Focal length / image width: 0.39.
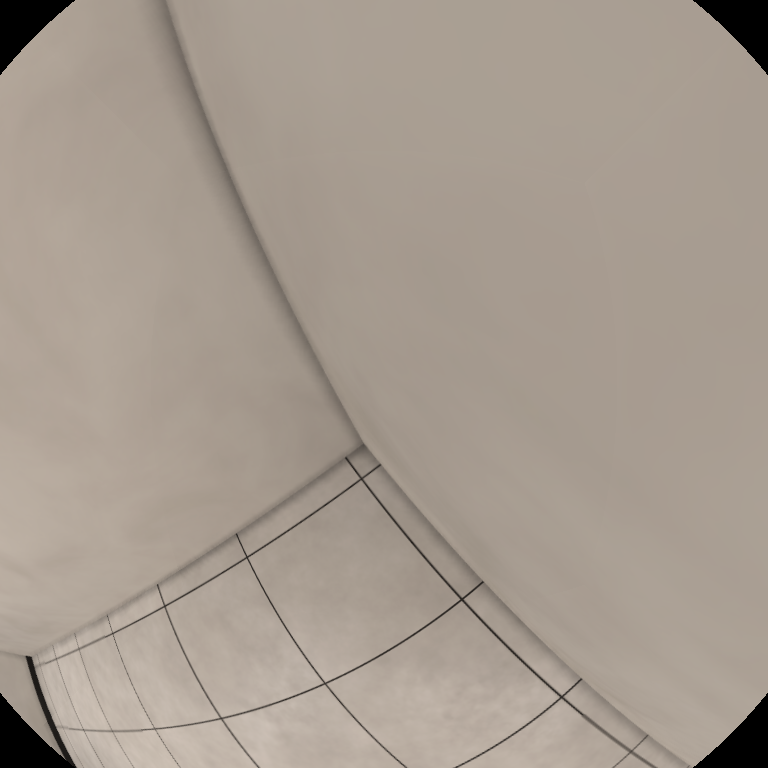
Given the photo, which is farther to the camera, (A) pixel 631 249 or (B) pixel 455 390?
(B) pixel 455 390

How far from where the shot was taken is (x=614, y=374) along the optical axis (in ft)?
0.213

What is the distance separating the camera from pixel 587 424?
8.5cm

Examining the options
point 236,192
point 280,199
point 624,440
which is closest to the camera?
point 624,440

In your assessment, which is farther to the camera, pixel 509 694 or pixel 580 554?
pixel 509 694

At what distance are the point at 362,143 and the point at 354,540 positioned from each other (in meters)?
0.935

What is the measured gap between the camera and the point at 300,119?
0.344ft

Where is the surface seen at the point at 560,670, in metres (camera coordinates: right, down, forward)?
(0.506, 0.821, 0.452)

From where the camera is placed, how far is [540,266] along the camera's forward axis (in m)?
0.068

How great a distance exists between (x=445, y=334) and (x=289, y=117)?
0.148 meters

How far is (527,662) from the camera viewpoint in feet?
1.642

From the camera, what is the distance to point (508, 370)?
4.30 inches

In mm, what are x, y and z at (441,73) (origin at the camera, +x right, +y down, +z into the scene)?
(15, -80, 45)

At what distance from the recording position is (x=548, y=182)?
49mm

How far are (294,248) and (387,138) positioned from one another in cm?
21.0

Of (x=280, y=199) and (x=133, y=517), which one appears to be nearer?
(x=280, y=199)

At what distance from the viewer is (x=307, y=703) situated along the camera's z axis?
0.502m

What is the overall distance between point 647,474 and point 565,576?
16.9 cm

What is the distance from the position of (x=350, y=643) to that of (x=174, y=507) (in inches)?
24.84

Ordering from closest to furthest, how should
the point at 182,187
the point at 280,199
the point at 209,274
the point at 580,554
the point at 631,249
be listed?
the point at 631,249, the point at 580,554, the point at 280,199, the point at 182,187, the point at 209,274

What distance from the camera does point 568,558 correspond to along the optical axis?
0.150 metres

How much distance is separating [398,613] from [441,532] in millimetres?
280

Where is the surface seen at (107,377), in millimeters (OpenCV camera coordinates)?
(-469, -11, 349)
